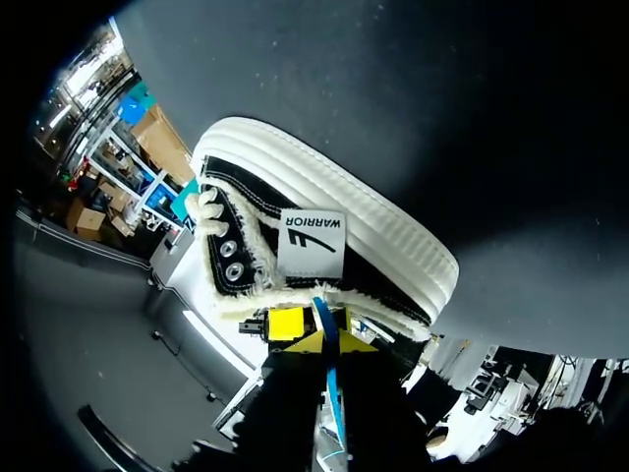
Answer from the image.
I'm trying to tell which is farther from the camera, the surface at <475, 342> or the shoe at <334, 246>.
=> the surface at <475, 342>
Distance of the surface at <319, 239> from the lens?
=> 10.9 cm
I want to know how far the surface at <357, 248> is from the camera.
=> 10.9 cm
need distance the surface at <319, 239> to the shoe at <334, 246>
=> 0.9 cm
